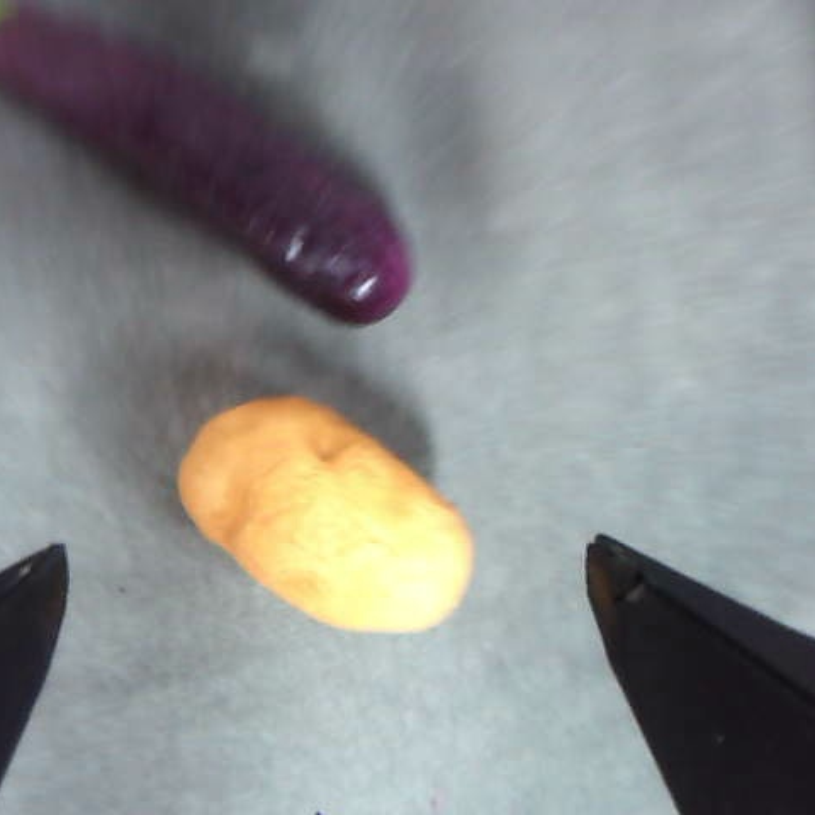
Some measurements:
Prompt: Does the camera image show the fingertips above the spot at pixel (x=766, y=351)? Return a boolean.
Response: False.

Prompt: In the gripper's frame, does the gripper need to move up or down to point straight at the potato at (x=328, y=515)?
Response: Down.

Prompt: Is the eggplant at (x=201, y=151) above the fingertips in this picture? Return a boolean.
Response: True.

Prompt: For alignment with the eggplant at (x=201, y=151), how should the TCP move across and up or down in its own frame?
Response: Left by 3.8 centimeters / up by 6.3 centimeters.

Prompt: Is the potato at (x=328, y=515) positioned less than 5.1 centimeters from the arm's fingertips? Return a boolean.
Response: False

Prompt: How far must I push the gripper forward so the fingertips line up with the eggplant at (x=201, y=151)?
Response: 12.2 centimeters.

